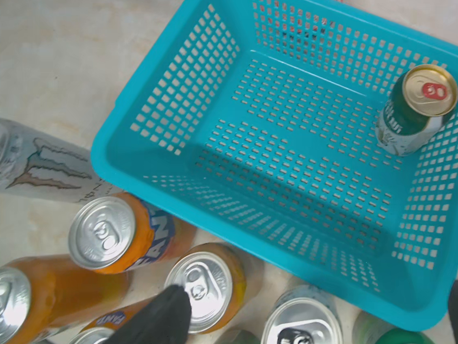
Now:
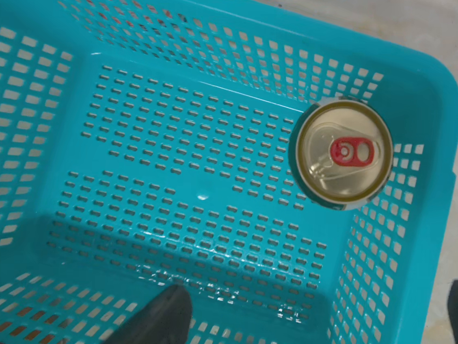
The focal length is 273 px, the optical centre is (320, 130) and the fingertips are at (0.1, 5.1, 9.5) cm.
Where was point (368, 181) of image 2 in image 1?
[442, 108]
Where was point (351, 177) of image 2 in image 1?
[432, 105]
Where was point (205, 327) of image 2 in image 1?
[301, 234]
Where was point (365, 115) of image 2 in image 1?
[439, 73]
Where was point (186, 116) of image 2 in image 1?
[301, 96]
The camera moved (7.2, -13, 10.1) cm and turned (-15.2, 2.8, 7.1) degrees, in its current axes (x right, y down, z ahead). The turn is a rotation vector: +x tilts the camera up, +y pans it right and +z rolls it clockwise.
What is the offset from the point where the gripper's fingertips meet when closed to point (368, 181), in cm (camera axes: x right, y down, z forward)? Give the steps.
Same point in image 1: (442, 108)
Lens distortion: small
Corrected for the turn = (442, 108) rotated by (15.2, -2.8, -7.1) degrees = (425, 18)
Parallax in y = 18 - 181 = -163 px
Pixels from centre = 18 - 130 = -112 px
Depth = (focal length * move down - pixels from centre * move ahead) / parallax = (273 * (-13) - (-112) * 10.1) / (-163) = (-3549 - (-1131.2)) / (-163) = -2417.8 / (-163) = 14.8 cm
Right of the camera ≈ 2.6 cm
Down from the camera ≈ 2.6 cm
From the fingertips = (right, down, depth) - fingertips = (2.6, 2.6, 14.8) - (0.1, 5.1, 9.5) = (2.5, -2.5, 5.3) cm
Between the fingers? no
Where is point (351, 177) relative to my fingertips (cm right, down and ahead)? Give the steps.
Same point in image 1: (432, 105)
Lens distortion: small
Corrected for the turn = (432, 105) rotated by (15.2, -2.8, -7.1) degrees = (415, 16)
Parallax in y = 16 - 177 = -161 px
Pixels from centre = 16 - 130 = -114 px
Depth = (focal length * move down - pixels from centre * move ahead) / parallax = (273 * (-13) - (-114) * 10.1) / (-161) = (-3549 - (-1151.4)) / (-161) = -2397.6 / (-161) = 14.9 cm
Right of the camera ≈ 1.7 cm
Down from the camera ≈ 2.4 cm
From the fingertips = (right, down, depth) - fingertips = (1.7, 2.4, 14.9) - (0.1, 5.1, 9.5) = (1.6, -2.7, 5.4) cm
Between the fingers? no
